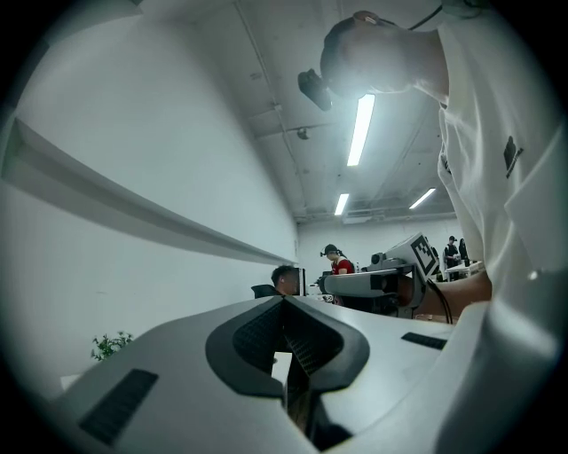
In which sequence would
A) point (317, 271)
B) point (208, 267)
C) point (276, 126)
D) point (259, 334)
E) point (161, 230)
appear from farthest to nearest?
point (317, 271)
point (276, 126)
point (208, 267)
point (161, 230)
point (259, 334)

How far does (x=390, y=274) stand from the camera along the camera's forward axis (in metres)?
0.136

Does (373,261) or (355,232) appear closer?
(373,261)

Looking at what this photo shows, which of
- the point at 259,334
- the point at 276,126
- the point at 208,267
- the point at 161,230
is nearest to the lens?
the point at 259,334

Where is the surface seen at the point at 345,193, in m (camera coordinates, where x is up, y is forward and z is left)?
(0.996, 3.562, -1.815)

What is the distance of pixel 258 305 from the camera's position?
0.086m

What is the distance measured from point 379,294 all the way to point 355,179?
366.2cm

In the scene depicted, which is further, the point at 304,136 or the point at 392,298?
the point at 304,136

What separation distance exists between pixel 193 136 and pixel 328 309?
3.781 feet

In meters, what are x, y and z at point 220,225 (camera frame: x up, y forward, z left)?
(0.023, 1.022, 0.492)

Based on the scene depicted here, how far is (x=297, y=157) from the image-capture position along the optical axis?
2491mm

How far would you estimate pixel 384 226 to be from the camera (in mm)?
4382

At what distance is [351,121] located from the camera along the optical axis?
66.76 inches

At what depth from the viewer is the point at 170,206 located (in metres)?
0.593

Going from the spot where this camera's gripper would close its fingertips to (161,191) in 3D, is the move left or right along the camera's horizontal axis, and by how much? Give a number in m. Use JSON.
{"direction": "left", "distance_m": 0.617}

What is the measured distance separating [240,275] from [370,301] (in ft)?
4.859

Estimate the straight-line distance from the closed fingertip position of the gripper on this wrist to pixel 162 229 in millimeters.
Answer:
924

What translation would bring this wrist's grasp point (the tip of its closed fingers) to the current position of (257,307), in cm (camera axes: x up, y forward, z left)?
(0.0, -2.7, 2.4)

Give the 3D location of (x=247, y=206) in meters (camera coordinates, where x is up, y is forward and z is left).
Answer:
(0.258, 1.506, 0.400)

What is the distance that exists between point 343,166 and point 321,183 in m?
0.697

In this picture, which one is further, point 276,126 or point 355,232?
point 355,232

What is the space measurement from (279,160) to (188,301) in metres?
2.672

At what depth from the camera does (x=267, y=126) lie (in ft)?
6.045

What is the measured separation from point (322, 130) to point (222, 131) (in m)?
1.662

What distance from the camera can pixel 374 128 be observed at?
1.729m

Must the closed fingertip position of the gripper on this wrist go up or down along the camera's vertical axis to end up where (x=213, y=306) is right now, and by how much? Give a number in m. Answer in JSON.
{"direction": "down", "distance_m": 0.597}

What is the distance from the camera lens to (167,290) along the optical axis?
617mm
